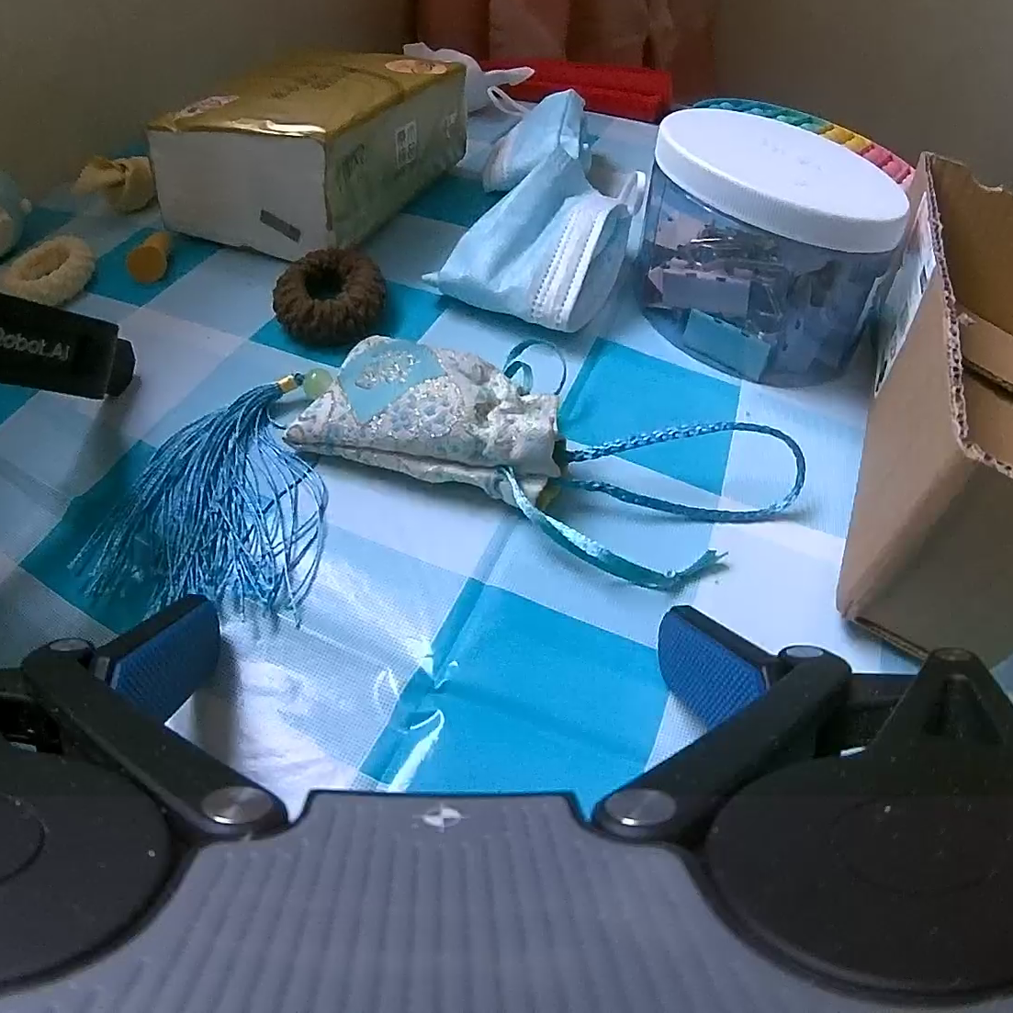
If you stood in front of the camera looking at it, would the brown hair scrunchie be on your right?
yes

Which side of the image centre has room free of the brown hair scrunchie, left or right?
right

